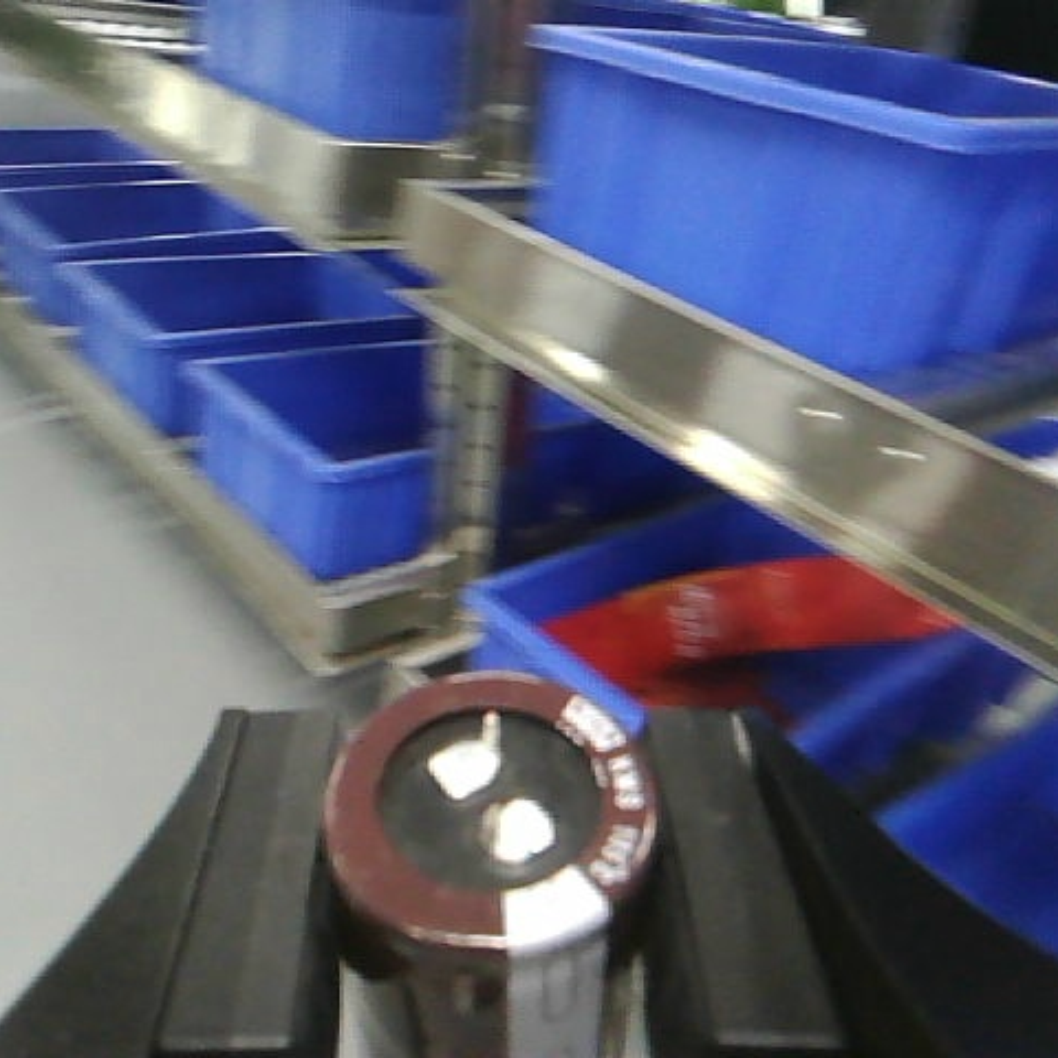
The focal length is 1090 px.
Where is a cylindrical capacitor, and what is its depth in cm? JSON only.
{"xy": [492, 803], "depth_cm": 10.2}
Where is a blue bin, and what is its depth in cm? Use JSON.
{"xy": [889, 210], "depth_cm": 64.2}
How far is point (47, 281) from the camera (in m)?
1.784
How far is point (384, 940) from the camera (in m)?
0.092
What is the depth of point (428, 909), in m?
0.092
